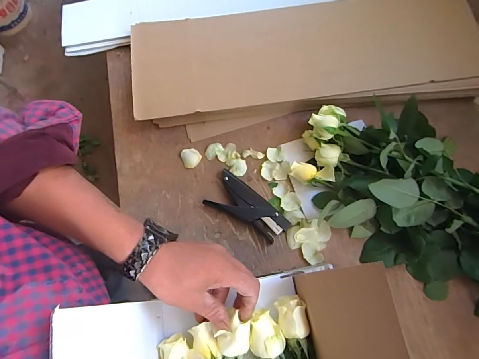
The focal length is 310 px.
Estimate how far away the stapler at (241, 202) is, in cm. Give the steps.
Endpoints: (220, 179), (291, 224)
True size ≈ 14.8 cm
Apparent size = √((291 - 220)² + (224 - 179)²) = 84 px
Depth = focal length × true size / apparent size = 310 × 14.8 / 84 = 54.6 cm
